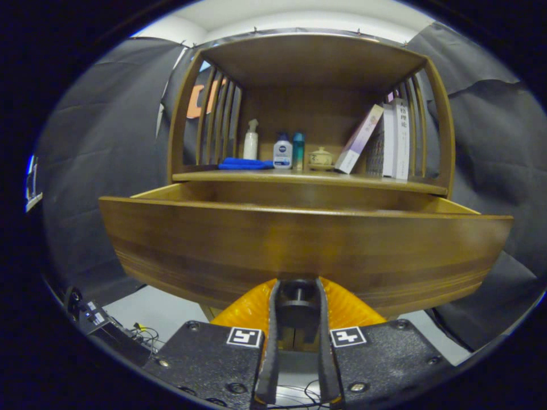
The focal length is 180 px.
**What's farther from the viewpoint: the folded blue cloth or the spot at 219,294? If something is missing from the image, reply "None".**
The folded blue cloth.

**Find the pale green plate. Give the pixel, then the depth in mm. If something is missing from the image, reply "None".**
None

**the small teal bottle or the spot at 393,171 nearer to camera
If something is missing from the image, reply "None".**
The spot at 393,171.

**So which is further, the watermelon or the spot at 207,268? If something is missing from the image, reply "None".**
None

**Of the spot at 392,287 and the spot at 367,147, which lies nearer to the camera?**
The spot at 392,287.

